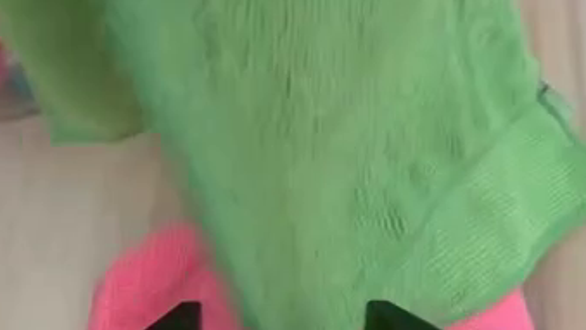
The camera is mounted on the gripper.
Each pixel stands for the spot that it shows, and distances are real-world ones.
1. Between the point at (438, 249) and the point at (453, 64), what's the distance? Answer in a sentence.
The vector from the point at (438, 249) to the point at (453, 64) has a length of 7.7 cm.
2. Between the point at (419, 237) and the point at (469, 59), what's the distance? Answer in a sentence.
The vector from the point at (419, 237) to the point at (469, 59) has a length of 8.1 cm.
3. Between the point at (441, 208) and the point at (507, 315), what's the distance? Answer in a sentence.
The vector from the point at (441, 208) to the point at (507, 315) has a length of 4.6 cm.
4. The point at (419, 237) and the point at (469, 59): how much farther off is the second one? Answer in a sentence.
Along the optical axis, the point at (469, 59) is offset behind the point at (419, 237) by 3.2 cm.
5. How far is the point at (453, 64) from where the picture was taken? Answer in a sentence.
Measured from the camera, the point at (453, 64) is 23.9 cm away.
6. Tell me the distance between the camera and the point at (507, 315). Answer in a sentence.
The camera's distance to the point at (507, 315) comes out to 20.7 cm.
7. Distance of the point at (441, 208) from the lens? Answer in a sentence.
The point at (441, 208) lies at roughly 22.0 cm from the camera.
